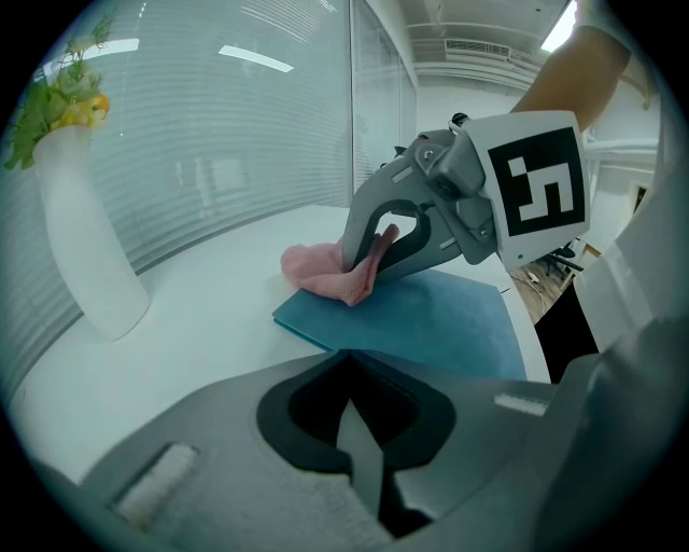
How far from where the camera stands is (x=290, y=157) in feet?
1.60

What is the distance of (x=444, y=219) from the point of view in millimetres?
111

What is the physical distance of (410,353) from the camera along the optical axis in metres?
0.11

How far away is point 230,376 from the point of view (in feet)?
0.32

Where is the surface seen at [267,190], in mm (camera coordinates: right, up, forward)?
(-257, 269, 463)

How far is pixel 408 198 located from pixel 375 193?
26 millimetres

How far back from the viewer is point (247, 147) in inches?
13.75

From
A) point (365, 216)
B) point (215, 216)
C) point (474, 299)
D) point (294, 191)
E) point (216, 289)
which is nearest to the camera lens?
point (365, 216)

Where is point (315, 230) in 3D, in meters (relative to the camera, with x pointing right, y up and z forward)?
(-0.073, 0.102, 0.373)

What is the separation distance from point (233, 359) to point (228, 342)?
0.82 inches

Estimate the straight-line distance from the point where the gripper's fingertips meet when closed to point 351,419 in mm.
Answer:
56

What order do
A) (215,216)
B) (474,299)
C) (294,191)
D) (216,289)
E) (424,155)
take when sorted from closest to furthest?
(424,155) < (474,299) < (216,289) < (215,216) < (294,191)

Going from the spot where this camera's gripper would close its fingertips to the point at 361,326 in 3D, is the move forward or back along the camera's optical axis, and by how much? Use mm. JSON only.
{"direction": "forward", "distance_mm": 28}

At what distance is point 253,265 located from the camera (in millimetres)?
237

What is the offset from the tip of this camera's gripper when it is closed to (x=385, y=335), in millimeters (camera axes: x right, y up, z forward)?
(24, 1, 18)

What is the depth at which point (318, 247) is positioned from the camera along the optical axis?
0.599 feet

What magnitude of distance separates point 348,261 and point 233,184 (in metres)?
0.44

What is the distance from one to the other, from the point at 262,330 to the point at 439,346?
0.16 m

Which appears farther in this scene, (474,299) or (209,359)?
(474,299)

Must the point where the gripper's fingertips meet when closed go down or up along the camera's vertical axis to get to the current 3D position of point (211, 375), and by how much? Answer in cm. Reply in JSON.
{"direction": "down", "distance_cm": 2.8}

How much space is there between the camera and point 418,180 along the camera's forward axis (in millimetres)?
100

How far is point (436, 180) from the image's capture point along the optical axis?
3.17 inches

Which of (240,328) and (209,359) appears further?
(240,328)

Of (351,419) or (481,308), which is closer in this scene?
(351,419)

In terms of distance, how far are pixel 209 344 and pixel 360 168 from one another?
105.7 centimetres

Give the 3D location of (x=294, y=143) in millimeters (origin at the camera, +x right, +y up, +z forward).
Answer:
(-188, 464, 478)

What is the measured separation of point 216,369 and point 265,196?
0.51m
